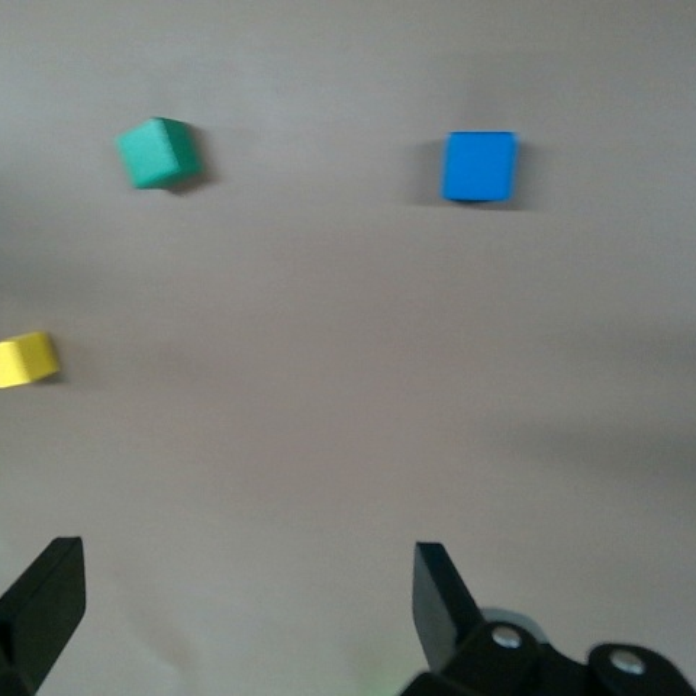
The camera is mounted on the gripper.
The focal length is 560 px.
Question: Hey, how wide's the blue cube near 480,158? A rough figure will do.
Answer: Measured across, the blue cube near 480,158 comes to 5 centimeters.

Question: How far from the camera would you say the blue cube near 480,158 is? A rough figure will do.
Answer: Looking through the camera, the blue cube near 480,158 is about 42 centimeters away.

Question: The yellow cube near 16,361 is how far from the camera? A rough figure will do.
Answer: The estimated depth of the yellow cube near 16,361 from the camera is 62 centimeters.

